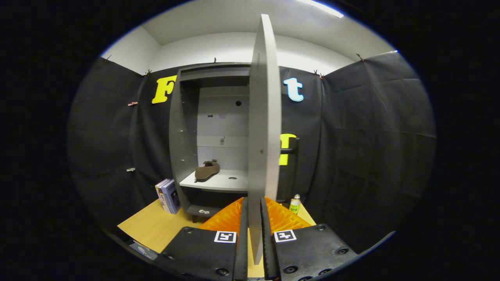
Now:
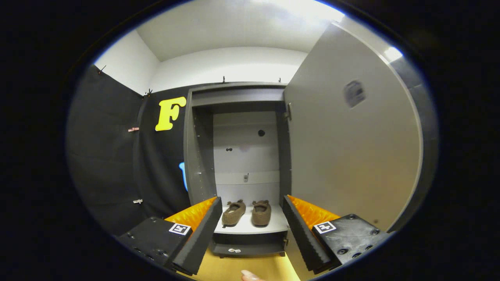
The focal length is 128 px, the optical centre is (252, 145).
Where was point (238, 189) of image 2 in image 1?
[214, 151]
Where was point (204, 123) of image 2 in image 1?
[191, 94]
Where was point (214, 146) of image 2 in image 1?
[198, 114]
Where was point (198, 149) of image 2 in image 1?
[182, 117]
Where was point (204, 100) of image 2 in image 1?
[191, 76]
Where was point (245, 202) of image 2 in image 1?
[220, 162]
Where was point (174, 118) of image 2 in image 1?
[169, 92]
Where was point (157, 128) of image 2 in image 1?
[153, 101]
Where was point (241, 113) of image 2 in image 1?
[224, 87]
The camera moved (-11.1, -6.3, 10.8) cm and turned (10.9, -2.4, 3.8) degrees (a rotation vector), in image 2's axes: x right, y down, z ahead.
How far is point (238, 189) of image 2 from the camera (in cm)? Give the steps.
Match in image 1: (214, 151)
Lens distortion: too large to triangulate
Depth ≈ 64.2 cm
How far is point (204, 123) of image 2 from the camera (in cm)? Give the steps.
Match in image 1: (191, 94)
Lens distortion: too large to triangulate
Depth ≈ 54.2 cm
